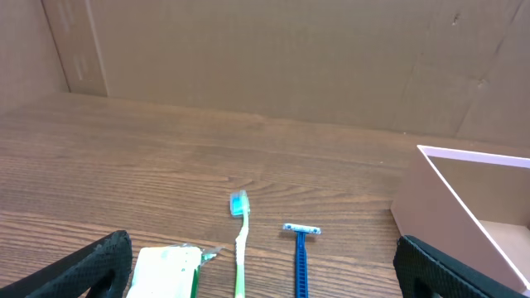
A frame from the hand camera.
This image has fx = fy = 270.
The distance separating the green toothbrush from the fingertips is 250mm.
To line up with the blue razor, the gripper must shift right.
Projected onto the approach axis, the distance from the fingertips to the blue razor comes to 168mm.
